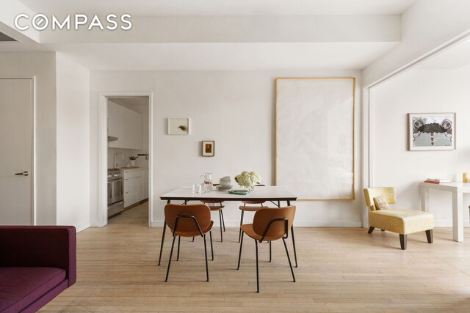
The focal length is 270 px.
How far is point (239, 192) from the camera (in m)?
2.95
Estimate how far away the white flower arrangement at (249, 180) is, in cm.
305.5
